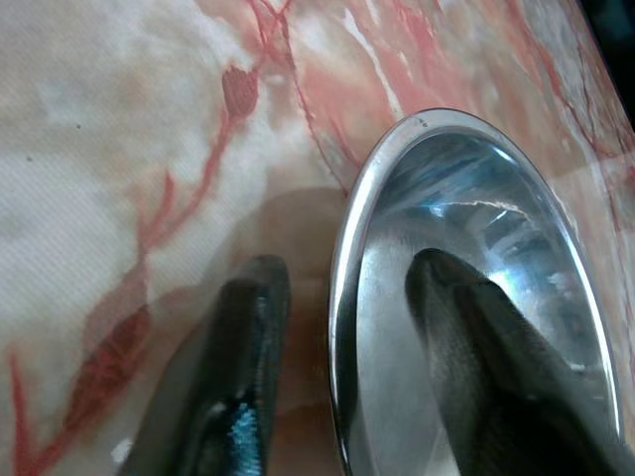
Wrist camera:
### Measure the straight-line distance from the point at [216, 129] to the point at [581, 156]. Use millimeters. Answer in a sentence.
The estimated distance from the point at [581, 156] to the point at [216, 129] is 398 millimeters.

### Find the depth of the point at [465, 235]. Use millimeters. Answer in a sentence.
In this image, the depth of the point at [465, 235] is roughly 184 millimeters.

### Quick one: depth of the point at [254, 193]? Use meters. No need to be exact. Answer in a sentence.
In this image, the depth of the point at [254, 193] is roughly 0.14 meters.

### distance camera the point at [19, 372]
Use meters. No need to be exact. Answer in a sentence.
The z-distance from the camera to the point at [19, 372] is 0.08 meters.

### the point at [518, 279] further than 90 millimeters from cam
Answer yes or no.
yes

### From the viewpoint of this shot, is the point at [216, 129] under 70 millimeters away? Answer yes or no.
no

